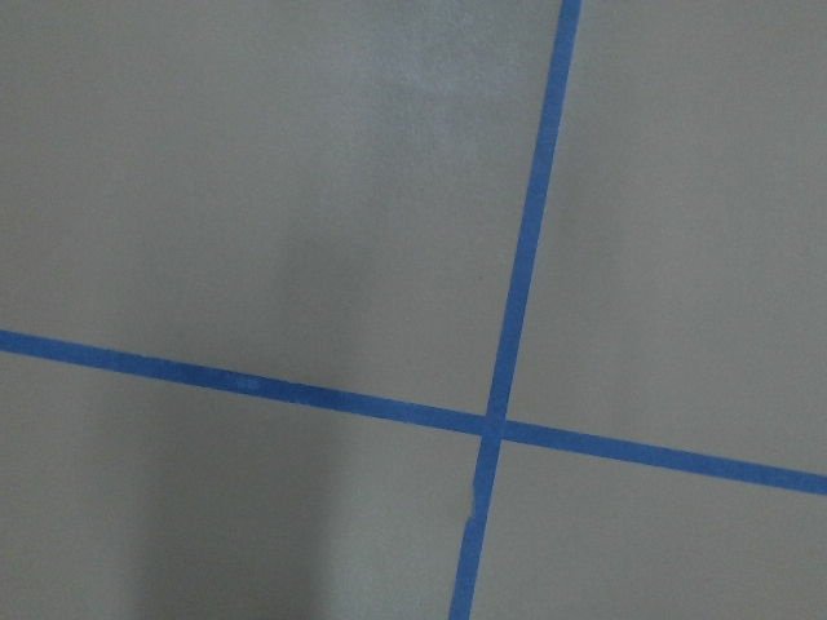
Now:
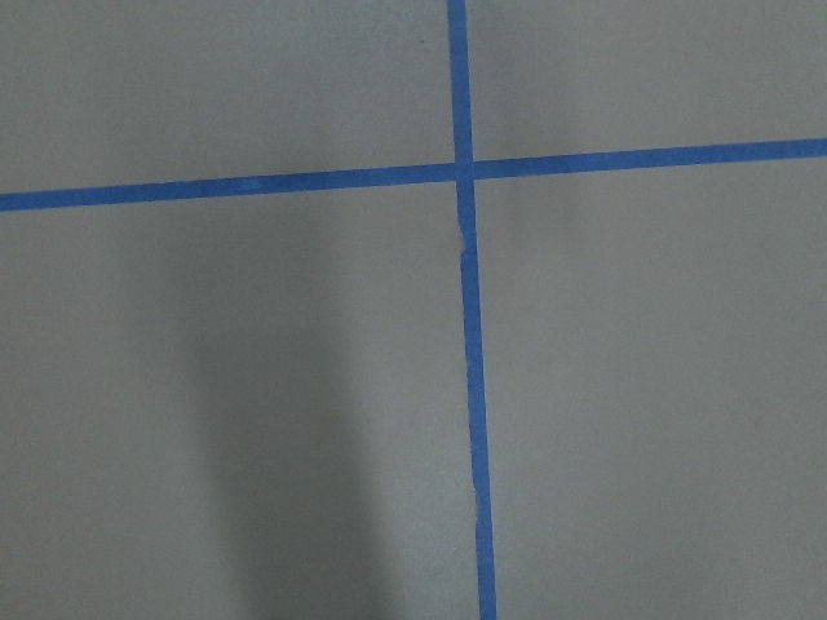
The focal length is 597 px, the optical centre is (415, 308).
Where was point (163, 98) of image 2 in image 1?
[176, 264]
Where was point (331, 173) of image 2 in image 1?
[343, 394]
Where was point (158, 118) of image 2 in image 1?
[164, 283]
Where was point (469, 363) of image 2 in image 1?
out of view
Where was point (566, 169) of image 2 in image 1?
[605, 454]
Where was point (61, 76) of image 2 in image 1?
[67, 210]
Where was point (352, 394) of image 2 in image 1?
out of view
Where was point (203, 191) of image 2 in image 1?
[191, 378]
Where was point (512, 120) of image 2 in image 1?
[558, 385]
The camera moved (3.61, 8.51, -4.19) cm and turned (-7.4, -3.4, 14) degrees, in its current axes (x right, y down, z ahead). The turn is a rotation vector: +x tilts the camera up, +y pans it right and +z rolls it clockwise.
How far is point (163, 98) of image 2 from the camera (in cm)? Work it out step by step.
In image 1: (176, 264)
Lens distortion: small
Corrected for the turn = (176, 264) rotated by (7.4, 3.4, -14) degrees = (201, 243)
Disparity in y = 243 − 98 = 145 px
Pixels from centre = 243 − 308 = -65 px
Depth = (focal length × move down − pixels from centre × move ahead) / disparity = (597 × 8.51 − (-65) × (-4.19)) / 145 = (5080.47 − 272.35) / 145 = 4808.12 / 145 = 33.2 cm
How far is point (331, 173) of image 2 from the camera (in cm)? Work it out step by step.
In image 1: (343, 394)
Lens distortion: small
Corrected for the turn = (343, 394) rotated by (7.4, 3.4, -14) degrees = (392, 327)
Disparity in y = 327 − 173 = 154 px
Pixels from centre = 327 − 308 = 19 px
Depth = (focal length × move down − pixels from centre × move ahead) / disparity = (597 × 8.51 − 19 × (-4.19)) / 154 = (5080.47 − (-79.61)) / 154 = 5160.08 / 154 = 33.5 cm
